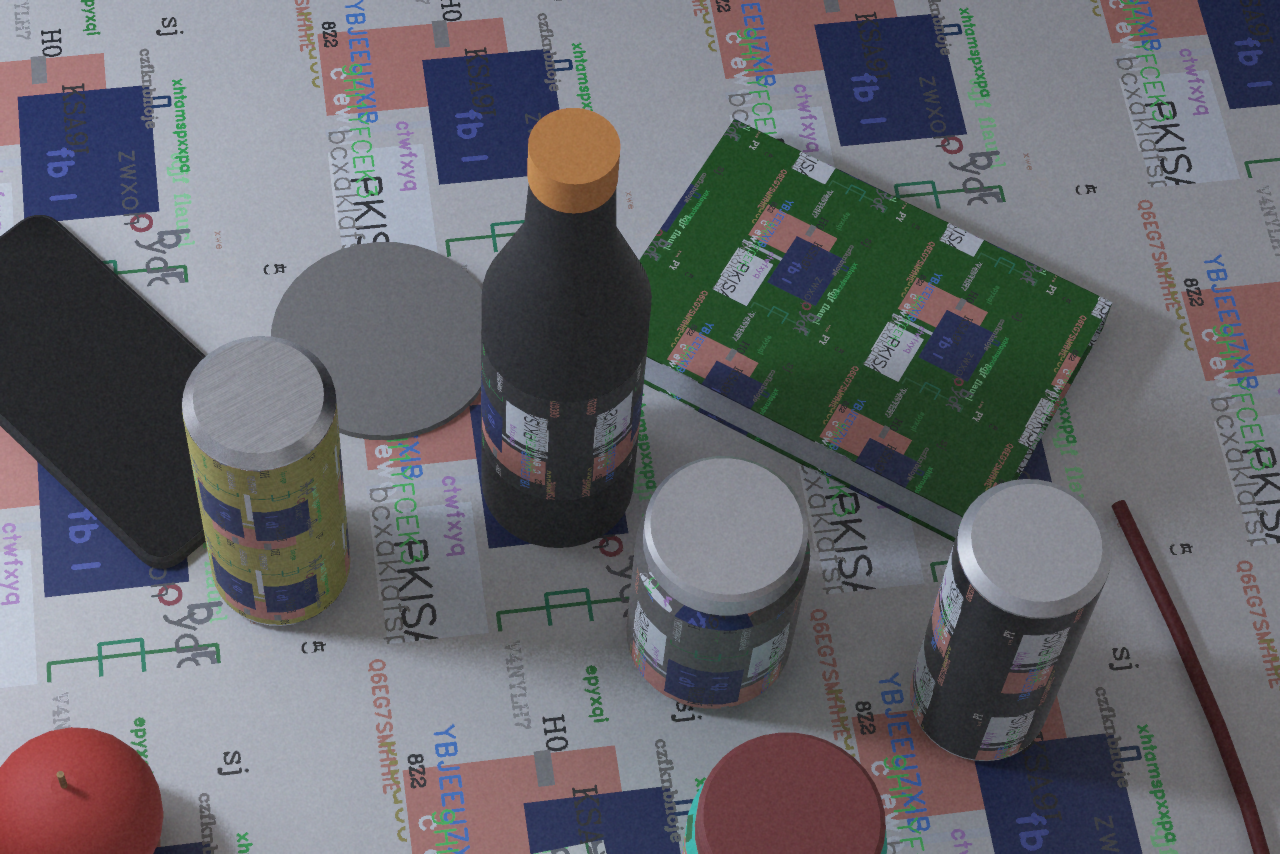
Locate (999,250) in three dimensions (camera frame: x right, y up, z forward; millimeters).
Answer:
(146, 72, 1173)

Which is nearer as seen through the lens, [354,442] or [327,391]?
[327,391]

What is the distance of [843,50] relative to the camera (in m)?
1.25

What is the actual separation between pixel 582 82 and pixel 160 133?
17.9 cm

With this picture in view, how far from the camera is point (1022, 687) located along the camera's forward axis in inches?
40.35

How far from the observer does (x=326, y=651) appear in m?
1.10

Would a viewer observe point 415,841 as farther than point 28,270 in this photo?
No

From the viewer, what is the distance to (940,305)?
1159mm

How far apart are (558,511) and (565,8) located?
0.863ft

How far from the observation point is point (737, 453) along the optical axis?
1147 mm

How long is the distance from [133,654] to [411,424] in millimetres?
142

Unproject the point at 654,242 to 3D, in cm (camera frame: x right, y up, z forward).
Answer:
(0.6, 7.5, 116.7)

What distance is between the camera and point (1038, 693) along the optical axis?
3.396 ft

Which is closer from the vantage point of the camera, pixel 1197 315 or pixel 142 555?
pixel 142 555

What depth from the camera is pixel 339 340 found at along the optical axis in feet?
3.80

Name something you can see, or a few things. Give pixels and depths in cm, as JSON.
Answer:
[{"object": "bottle", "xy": [564, 345], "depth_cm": 99.5}, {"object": "can", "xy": [269, 478], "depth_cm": 99.3}]

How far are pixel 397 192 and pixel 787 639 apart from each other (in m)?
0.27

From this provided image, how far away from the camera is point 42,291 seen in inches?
45.60
